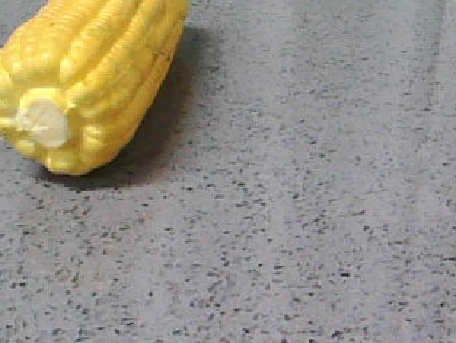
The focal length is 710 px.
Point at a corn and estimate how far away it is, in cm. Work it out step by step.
Pixel: (75, 79)
Edges: (42, 9), (149, 105)
Apparent size = sqrt((149 - 42)^2 + (105 - 9)^2) = 144 px
Actual size: about 4.9 cm
Depth = focal length * actual size / apparent size = 710 * 4.9 / 144 = 24.2 cm
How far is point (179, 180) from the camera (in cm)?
25.9
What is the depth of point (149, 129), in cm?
29.0
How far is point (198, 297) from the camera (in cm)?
20.9
